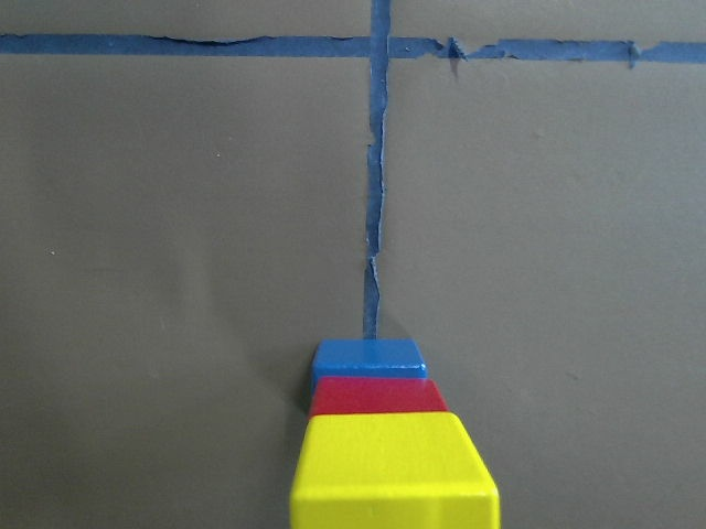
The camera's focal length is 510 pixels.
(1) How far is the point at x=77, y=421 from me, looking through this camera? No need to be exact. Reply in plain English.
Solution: Along the camera's viewing axis, the point at x=77, y=421 is 0.28 m out.
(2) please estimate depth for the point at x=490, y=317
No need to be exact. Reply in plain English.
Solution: The point at x=490, y=317 has a depth from the camera of 0.27 m.
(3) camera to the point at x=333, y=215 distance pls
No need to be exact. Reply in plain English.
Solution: From the viewpoint of this photo, the point at x=333, y=215 is 0.26 m away.
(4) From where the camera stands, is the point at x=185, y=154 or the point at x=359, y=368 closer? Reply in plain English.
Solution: From the camera's viewpoint, the closer of the point at x=185, y=154 and the point at x=359, y=368 is the point at x=359, y=368.
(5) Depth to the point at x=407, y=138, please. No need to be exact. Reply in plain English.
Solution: From where the picture was taken, the point at x=407, y=138 is about 0.26 m away.
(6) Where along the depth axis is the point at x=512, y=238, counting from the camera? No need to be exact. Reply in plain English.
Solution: In camera coordinates, the point at x=512, y=238 has a depth of 0.26 m.
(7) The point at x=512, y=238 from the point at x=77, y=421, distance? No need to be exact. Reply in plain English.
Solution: Between the point at x=512, y=238 and the point at x=77, y=421, the distance is 0.25 m.
